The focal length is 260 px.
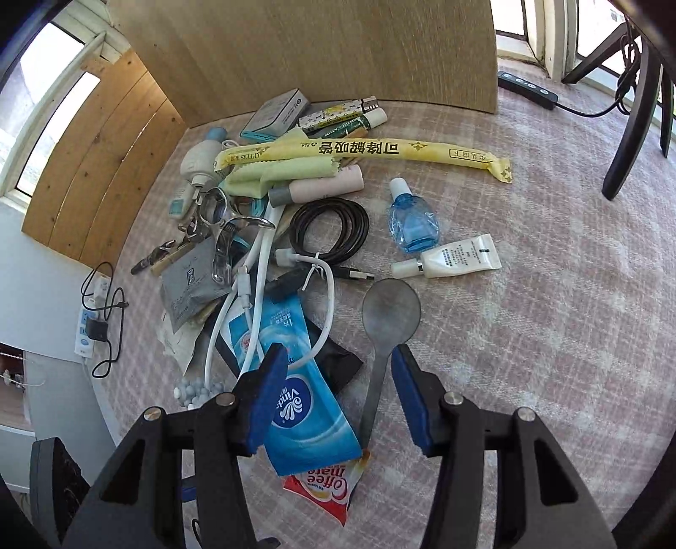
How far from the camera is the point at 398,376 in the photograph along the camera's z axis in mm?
106

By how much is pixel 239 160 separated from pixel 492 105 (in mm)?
231

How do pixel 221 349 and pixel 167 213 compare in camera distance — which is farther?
pixel 167 213

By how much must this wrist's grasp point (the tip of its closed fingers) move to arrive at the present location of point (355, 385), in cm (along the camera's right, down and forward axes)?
(0.9, 2.9, 2.4)

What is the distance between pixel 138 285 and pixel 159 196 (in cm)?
16.8

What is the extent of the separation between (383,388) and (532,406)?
3.72 inches

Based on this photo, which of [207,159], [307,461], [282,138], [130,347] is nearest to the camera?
[307,461]

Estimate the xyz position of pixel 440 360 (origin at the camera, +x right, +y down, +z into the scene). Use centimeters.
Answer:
(5.9, 4.6, 13.9)

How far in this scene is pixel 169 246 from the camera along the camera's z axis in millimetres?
279

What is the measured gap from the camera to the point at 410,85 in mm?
183

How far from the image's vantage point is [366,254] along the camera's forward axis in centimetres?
17.6

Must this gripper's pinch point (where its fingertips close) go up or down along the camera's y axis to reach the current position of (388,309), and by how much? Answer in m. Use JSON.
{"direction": "up", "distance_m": 0.019}

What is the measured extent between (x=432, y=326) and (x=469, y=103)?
0.194 meters

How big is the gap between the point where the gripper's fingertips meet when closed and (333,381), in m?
0.034

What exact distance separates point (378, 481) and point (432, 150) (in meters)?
0.225

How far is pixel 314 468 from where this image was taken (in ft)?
0.422

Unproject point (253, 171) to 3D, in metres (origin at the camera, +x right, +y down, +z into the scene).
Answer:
(-0.072, -0.092, 0.195)

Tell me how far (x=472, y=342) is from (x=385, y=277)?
0.225 ft

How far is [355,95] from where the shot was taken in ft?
0.723

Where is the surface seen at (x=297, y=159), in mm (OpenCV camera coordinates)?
(-31, -89, 175)

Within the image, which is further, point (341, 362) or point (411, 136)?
point (411, 136)

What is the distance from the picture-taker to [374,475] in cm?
13.1

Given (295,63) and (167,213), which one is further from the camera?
(167,213)

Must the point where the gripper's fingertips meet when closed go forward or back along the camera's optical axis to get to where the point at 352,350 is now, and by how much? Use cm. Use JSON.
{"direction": "forward", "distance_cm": 3.1}

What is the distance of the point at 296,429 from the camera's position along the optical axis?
0.461 ft

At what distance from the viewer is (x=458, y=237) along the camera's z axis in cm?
15.4

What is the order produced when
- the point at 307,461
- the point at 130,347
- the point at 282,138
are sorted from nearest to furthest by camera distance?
1. the point at 307,461
2. the point at 282,138
3. the point at 130,347
